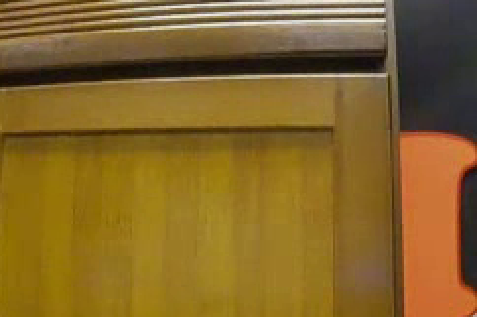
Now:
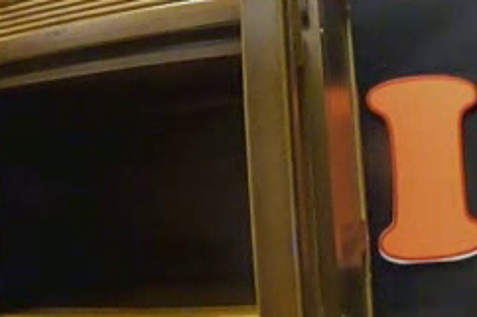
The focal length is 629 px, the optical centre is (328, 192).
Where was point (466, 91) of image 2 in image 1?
[467, 151]
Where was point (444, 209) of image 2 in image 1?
[438, 274]
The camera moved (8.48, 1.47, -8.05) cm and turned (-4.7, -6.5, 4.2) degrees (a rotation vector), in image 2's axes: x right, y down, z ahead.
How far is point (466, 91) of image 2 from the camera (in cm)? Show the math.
In image 1: (467, 151)
Lens distortion: too large to triangulate
Depth ≈ 95.6 cm
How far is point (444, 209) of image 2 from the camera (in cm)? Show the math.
In image 1: (438, 274)
Lens distortion: too large to triangulate
Depth ≈ 94.3 cm
